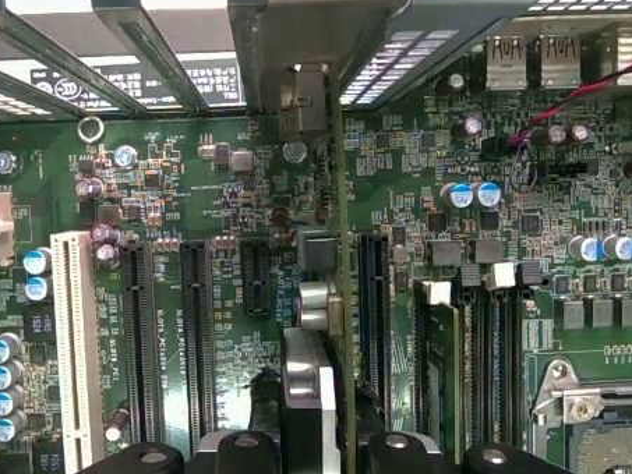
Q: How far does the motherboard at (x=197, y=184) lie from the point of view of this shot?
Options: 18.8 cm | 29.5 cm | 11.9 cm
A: 18.8 cm
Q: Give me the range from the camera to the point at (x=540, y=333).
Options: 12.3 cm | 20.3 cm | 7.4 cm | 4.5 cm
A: 20.3 cm
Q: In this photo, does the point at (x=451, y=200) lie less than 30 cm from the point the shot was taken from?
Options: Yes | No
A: Yes
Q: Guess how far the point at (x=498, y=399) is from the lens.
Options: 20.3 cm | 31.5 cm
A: 20.3 cm
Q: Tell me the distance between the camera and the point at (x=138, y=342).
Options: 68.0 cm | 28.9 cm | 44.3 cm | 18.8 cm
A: 18.8 cm
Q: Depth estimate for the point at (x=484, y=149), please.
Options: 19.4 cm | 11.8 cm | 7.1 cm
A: 19.4 cm
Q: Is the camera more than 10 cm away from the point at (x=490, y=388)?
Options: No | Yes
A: Yes
